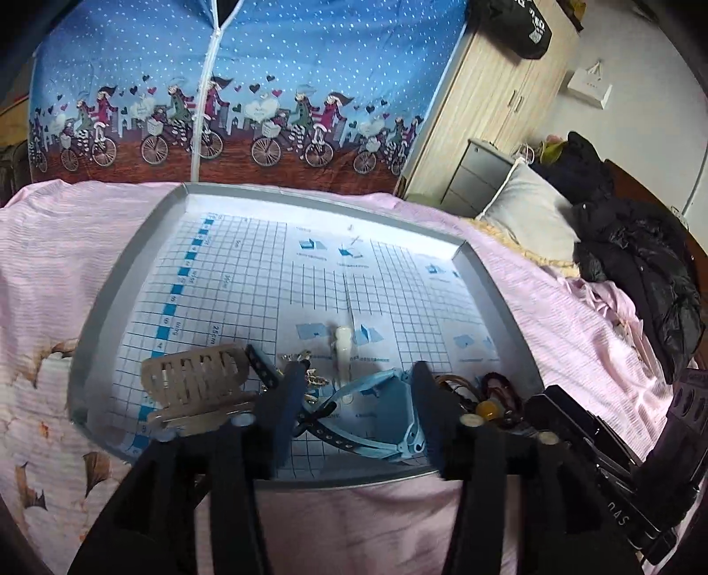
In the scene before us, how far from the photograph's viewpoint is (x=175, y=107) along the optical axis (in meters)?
0.491

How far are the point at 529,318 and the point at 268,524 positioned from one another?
0.343 m

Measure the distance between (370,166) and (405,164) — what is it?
0.190m

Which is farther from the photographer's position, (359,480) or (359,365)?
(359,365)

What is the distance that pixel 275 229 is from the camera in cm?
26.5

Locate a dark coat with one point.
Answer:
[637,266]

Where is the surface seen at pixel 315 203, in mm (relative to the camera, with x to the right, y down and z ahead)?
(-43, -101, 276)

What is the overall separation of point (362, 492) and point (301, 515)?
3.9 cm

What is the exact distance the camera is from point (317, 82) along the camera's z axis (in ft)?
1.964

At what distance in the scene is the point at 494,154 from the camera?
0.888 meters

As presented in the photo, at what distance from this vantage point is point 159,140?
0.546 m

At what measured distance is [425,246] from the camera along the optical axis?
329mm

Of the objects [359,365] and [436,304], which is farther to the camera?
[436,304]

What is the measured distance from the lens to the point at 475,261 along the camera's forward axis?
314mm

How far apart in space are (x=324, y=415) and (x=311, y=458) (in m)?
0.041

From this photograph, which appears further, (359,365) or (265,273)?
(265,273)

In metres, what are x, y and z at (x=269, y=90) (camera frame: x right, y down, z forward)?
(-0.241, -0.584, 0.569)

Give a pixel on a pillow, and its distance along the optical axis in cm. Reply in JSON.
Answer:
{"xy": [527, 208], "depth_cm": 65.4}

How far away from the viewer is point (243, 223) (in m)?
0.256
